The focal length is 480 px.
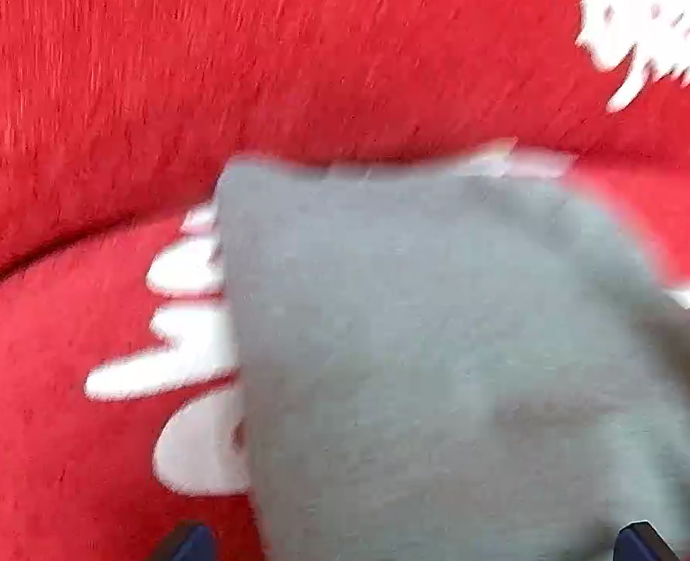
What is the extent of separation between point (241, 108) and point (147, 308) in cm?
13.3

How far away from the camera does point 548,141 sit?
362 millimetres

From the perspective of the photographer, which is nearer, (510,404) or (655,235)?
(510,404)

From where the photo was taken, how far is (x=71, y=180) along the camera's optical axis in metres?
0.272

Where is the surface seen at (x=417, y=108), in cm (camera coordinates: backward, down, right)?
(-31.3, -12.0, 4.6)

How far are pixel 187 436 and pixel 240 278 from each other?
0.081m

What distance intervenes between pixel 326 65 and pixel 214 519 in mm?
257

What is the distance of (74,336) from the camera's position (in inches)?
9.97

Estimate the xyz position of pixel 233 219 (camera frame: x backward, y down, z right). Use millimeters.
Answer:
(-269, -36, -64)

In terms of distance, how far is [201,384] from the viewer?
0.220 metres

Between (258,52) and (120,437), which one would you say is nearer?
(120,437)

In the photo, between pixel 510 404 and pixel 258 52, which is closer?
pixel 510 404

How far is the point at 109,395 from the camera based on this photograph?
0.713 feet

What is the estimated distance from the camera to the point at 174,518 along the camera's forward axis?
0.551ft

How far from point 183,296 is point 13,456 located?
5.24 inches

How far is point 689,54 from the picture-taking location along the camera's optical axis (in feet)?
1.066

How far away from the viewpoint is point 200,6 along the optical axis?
24.1 centimetres

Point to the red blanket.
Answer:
(21, 89)

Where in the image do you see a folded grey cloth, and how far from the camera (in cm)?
[424,399], 16.6 cm
